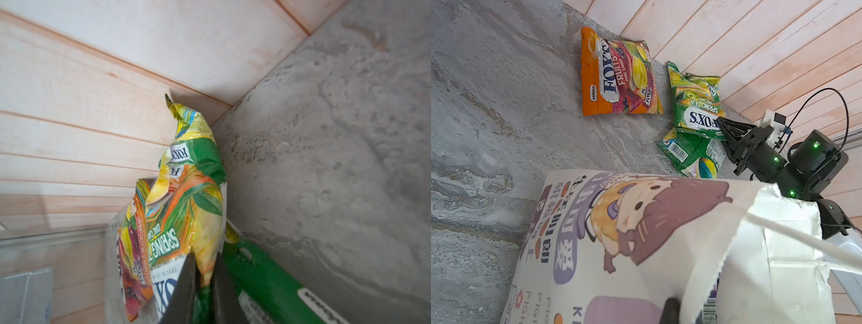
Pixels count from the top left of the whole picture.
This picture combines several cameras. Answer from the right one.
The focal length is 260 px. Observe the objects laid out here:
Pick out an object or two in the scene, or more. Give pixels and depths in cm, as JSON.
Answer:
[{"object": "orange packet", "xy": [615, 78], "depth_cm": 41.6}, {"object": "green-yellow packet", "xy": [695, 103], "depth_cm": 49.4}]

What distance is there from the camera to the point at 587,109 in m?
0.397

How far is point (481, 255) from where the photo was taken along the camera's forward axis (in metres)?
0.295

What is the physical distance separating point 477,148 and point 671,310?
31.0 centimetres

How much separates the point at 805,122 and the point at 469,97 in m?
0.752

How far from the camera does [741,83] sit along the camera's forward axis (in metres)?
0.576

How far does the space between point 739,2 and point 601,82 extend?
259 millimetres

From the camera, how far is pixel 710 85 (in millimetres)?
550

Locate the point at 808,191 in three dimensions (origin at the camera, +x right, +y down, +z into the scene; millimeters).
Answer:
(275, 47, 404)

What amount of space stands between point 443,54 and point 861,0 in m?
0.600

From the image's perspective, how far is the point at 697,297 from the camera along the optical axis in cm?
7.9

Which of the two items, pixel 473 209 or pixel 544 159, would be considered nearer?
pixel 473 209

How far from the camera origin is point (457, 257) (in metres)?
0.284

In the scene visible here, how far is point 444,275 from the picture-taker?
0.276m

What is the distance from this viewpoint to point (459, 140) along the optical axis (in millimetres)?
312

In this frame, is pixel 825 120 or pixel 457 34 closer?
pixel 457 34

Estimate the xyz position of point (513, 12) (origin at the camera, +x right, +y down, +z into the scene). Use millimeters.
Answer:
(-179, -193, 387)

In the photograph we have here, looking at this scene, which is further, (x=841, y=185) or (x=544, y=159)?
(x=841, y=185)
